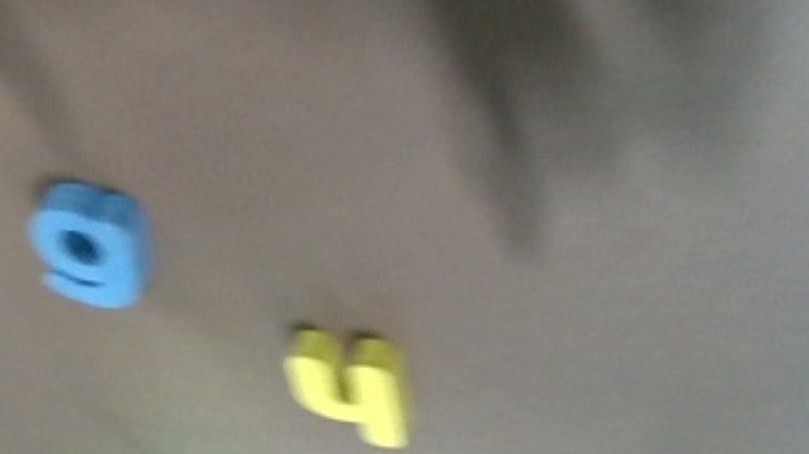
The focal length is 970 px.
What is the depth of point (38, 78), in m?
0.183
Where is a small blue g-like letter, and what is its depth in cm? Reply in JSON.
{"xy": [90, 231], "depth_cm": 20.2}
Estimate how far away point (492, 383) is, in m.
0.212
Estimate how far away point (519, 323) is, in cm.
19.6
